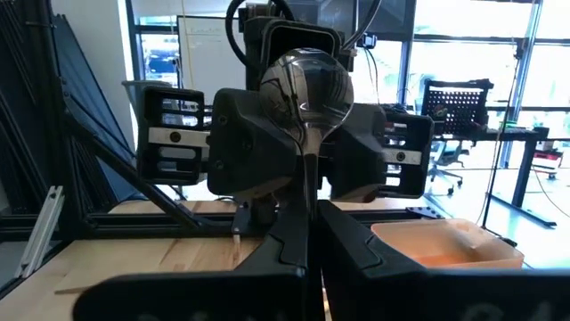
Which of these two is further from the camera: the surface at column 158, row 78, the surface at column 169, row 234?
surface at column 158, row 78
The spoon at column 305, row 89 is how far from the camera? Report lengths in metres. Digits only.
0.11
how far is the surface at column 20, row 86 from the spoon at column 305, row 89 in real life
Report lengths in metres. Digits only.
2.82
